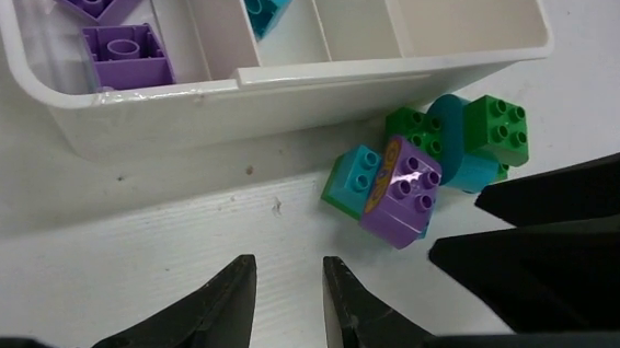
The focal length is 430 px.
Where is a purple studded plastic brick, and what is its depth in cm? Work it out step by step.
Position in the image: (400, 206)
Edges: (387, 241), (420, 150)
Apparent size = sqrt((420 - 387)^2 + (241 - 150)^2) = 97 px
Real size: about 5.7 cm
Depth = focal length * real size / apparent size = 430 * 5.7 / 97 = 25.3 cm
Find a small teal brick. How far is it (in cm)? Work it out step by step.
Position in the image: (348, 185)
Edges: (339, 209), (366, 147)
Apparent size = sqrt((366 - 339)^2 + (209 - 147)^2) = 68 px
Real size: about 4.1 cm
Depth = focal length * real size / apparent size = 430 * 4.1 / 68 = 25.9 cm
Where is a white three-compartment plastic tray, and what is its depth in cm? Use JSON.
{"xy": [386, 29], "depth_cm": 23.2}
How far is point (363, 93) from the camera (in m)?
0.217
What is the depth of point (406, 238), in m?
0.245
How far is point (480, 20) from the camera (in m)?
0.276
